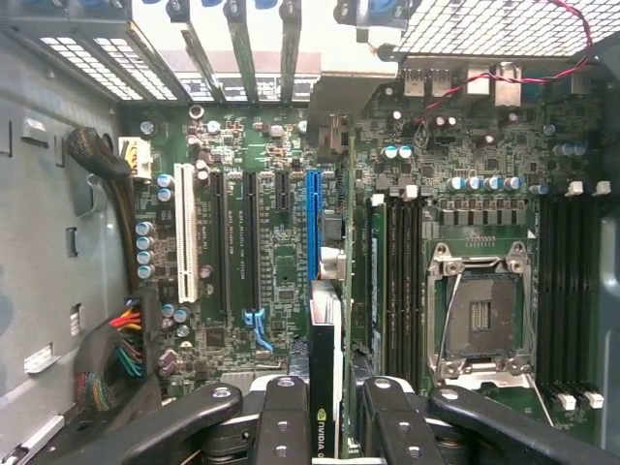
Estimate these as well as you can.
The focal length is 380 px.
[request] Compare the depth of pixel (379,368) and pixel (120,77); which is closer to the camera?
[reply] pixel (120,77)
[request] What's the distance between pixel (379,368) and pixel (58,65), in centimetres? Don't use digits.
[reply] twenty-three centimetres
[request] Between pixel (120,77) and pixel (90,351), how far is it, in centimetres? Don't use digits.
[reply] fourteen centimetres
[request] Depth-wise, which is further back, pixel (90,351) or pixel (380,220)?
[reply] pixel (380,220)
